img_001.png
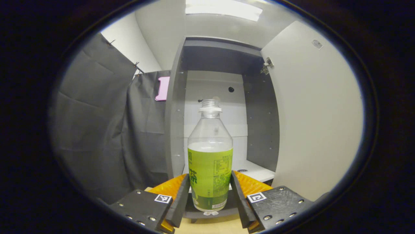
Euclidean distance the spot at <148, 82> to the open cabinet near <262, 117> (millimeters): 1221
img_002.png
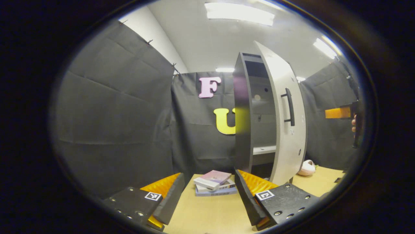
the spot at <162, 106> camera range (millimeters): 1042
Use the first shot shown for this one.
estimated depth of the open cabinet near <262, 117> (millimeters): 433
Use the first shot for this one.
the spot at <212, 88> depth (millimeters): 605
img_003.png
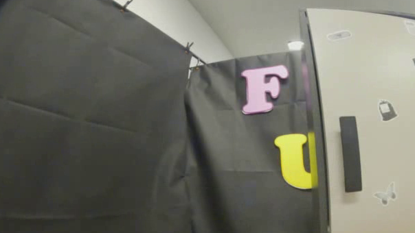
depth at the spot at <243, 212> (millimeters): 988
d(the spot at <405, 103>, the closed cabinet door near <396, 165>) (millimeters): 169
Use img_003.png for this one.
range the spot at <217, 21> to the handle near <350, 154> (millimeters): 2899
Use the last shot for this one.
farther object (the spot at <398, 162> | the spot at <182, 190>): spot at <182, 190>
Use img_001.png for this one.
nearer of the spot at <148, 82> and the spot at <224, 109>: spot at <224, 109>
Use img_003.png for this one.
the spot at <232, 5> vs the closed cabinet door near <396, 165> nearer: closed cabinet door near <396, 165>
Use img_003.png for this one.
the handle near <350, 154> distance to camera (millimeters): 353
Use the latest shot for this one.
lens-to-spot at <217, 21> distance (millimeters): 2784
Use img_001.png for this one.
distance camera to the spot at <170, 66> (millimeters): 2648
